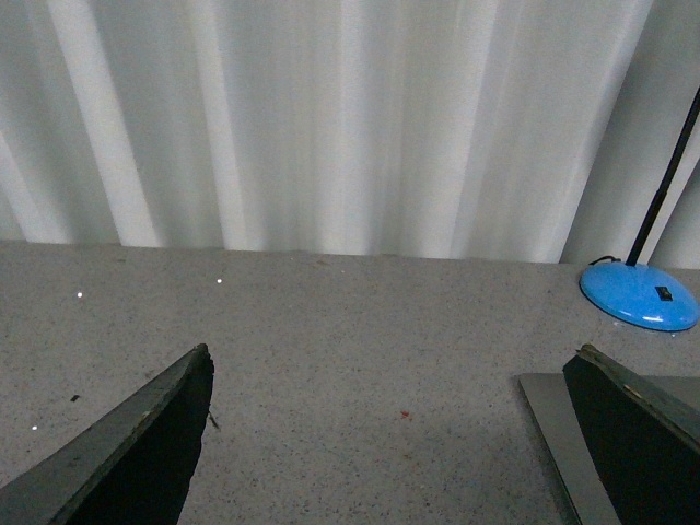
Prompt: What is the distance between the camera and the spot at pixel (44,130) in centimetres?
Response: 57.3

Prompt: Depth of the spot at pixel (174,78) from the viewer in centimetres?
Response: 53.6

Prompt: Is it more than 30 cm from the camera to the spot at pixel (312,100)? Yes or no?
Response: Yes

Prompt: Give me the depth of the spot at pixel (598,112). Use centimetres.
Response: 52.0

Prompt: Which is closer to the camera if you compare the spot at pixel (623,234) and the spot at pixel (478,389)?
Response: spot at pixel (478,389)

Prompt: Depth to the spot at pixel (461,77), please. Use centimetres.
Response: 50.8

